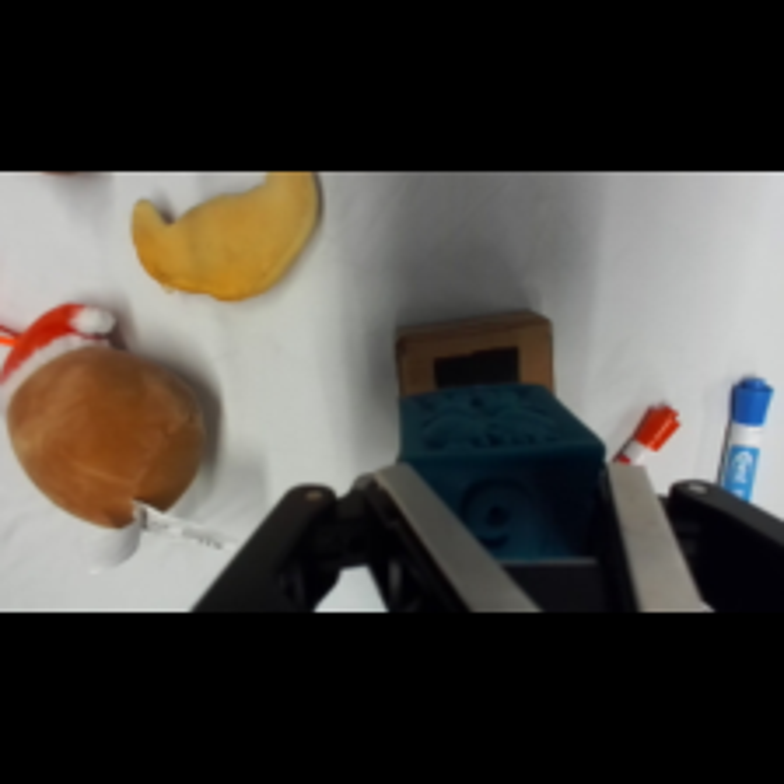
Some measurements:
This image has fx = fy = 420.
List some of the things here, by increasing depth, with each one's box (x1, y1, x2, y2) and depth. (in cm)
1. brown round plush toy: [0, 304, 203, 532]; 21.7 cm
2. yellow croissant plush toy: [133, 172, 322, 301]; 22.8 cm
3. brown wooden block: [396, 312, 556, 396]; 23.0 cm
4. blue marker: [721, 378, 774, 500]; 27.5 cm
5. red marker: [616, 406, 679, 466]; 27.9 cm

